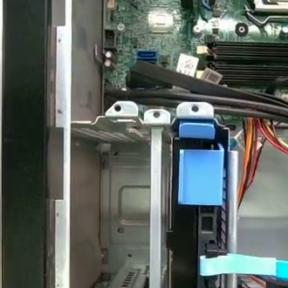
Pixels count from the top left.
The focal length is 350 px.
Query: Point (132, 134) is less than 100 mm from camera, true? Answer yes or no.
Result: No
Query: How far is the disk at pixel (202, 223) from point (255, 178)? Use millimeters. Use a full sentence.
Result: Going straight from the disk at pixel (202, 223) to point (255, 178) covers 161 mm.
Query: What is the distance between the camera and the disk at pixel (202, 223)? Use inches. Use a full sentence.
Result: The disk at pixel (202, 223) is at a depth of 6.4 in.
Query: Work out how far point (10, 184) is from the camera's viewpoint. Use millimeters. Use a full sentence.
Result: Measured from the camera, point (10, 184) is 152 mm away.
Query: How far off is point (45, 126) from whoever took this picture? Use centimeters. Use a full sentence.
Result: Point (45, 126) is at a depth of 15.2 cm.
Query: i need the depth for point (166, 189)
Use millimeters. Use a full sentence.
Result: Measured from the camera, point (166, 189) is 171 mm away.
